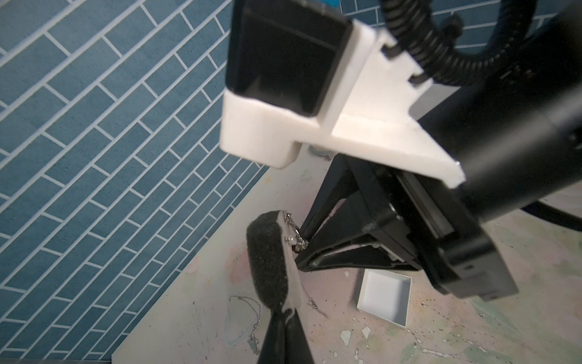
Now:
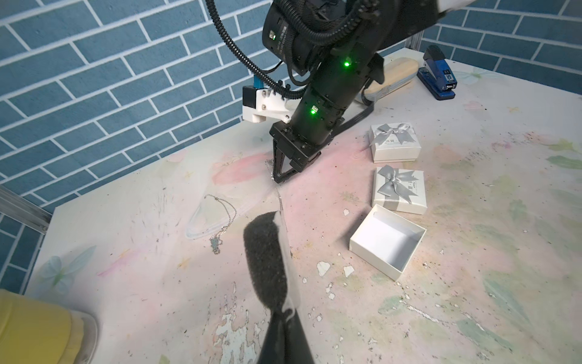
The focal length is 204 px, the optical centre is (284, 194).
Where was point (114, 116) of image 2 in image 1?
[134, 262]
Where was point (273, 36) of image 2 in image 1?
moved
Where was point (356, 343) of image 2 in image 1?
out of view
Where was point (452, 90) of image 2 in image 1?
hidden
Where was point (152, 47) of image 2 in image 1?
[146, 198]
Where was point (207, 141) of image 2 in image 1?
[213, 240]
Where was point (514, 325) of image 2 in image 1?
[507, 337]
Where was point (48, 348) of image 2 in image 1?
out of view
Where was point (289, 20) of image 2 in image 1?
moved
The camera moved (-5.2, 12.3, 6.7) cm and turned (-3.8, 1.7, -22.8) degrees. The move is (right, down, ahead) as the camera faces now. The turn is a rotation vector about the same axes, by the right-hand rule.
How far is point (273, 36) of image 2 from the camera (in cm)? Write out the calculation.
Match in image 1: it moved, so can't triangulate
Depth by eye ≈ 21.5 cm
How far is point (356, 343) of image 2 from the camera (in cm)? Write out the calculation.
Match in image 1: out of view, so can't triangulate
Depth by eye ≈ 23.4 cm
